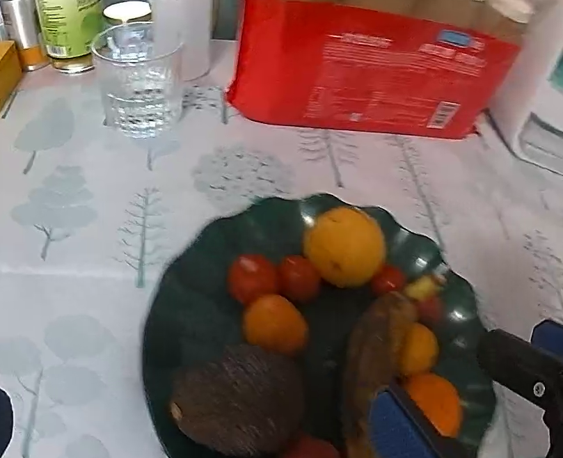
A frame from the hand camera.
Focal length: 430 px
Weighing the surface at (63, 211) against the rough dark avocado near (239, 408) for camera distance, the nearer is the rough dark avocado near (239, 408).
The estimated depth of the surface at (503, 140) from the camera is 49 centimetres.
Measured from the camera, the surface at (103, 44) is 39 centimetres away.
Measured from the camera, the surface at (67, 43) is 40 centimetres away.
